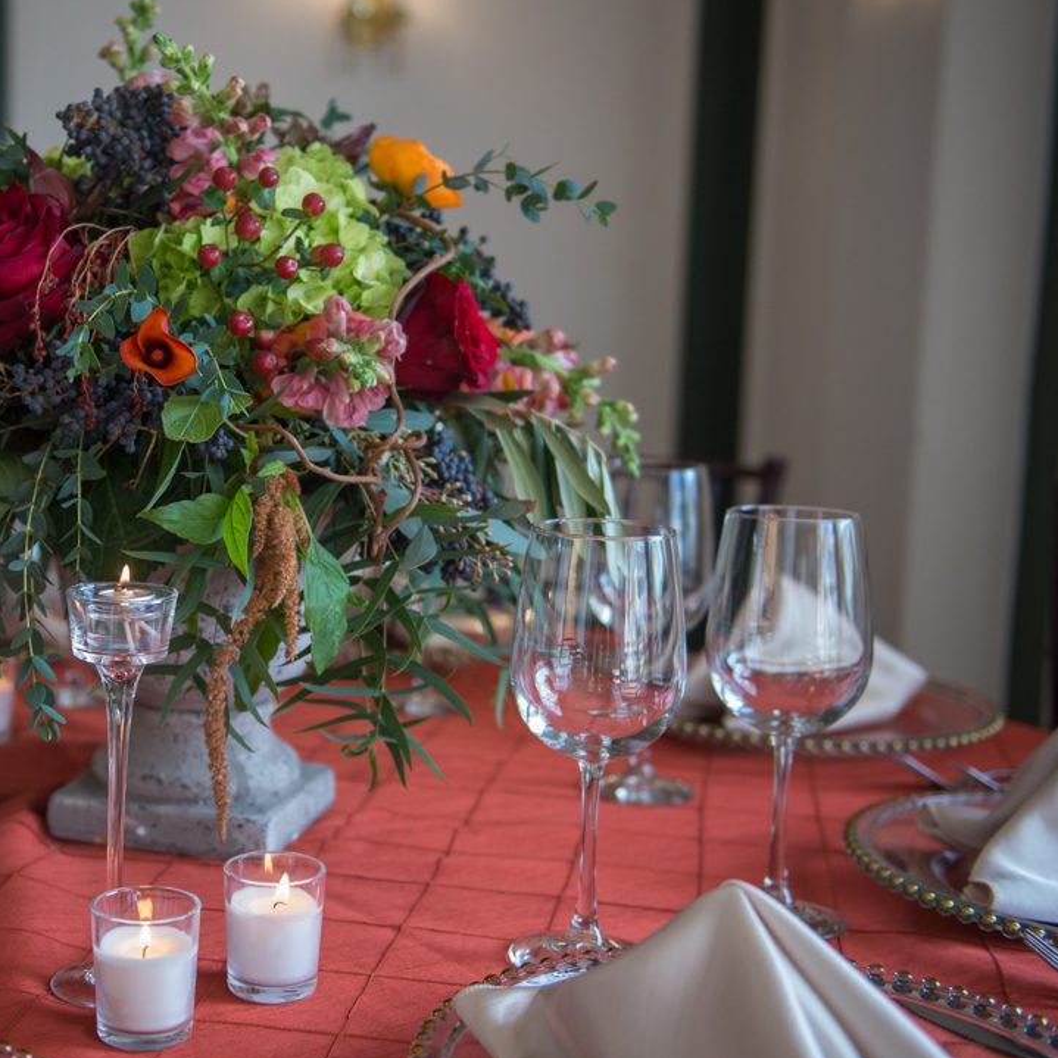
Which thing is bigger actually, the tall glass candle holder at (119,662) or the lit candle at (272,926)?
the tall glass candle holder
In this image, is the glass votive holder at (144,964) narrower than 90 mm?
yes
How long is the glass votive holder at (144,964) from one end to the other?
about 73 mm
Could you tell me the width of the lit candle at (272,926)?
about 44 mm
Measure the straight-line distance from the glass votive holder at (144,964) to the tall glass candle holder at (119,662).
about 142 mm
